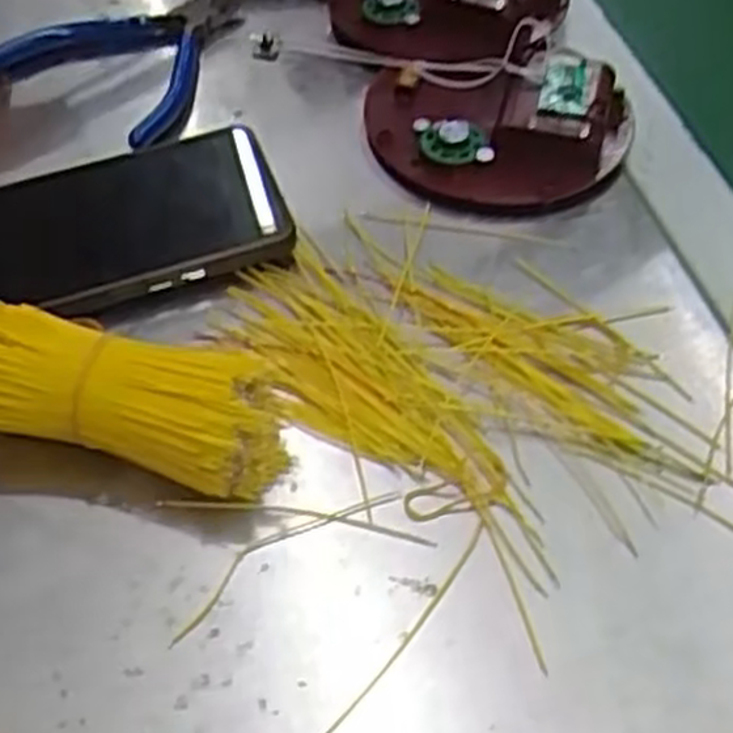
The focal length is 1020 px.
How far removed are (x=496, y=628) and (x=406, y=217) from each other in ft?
0.631

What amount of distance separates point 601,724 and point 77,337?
0.217 meters

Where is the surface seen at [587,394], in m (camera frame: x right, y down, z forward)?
(0.082, 0.011, 0.378)

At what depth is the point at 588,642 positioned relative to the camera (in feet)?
1.044

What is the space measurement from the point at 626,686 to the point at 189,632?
5.44 inches

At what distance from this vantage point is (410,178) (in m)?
0.456

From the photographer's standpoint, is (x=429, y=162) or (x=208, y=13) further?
(x=208, y=13)

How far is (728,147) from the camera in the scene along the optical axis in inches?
64.61

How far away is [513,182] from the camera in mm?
443

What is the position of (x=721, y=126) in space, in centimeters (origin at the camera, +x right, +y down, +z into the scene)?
(55.9, -37.7, 161.4)

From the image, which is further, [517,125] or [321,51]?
[321,51]

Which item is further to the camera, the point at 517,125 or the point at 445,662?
the point at 517,125

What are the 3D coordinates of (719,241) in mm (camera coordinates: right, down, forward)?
(148, -52, 428)

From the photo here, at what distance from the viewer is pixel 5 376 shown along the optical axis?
1.135 feet

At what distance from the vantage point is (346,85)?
1.664 ft

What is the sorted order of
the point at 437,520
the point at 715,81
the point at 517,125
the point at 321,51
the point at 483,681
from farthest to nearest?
1. the point at 715,81
2. the point at 321,51
3. the point at 517,125
4. the point at 437,520
5. the point at 483,681

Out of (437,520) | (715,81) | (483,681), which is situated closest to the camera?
(483,681)

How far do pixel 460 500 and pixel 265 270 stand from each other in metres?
0.135

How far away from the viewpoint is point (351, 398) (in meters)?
0.378

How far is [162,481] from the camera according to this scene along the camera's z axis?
1.159 feet

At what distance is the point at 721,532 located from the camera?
34.4cm

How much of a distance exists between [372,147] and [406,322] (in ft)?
0.358

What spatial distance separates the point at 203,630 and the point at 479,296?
171mm
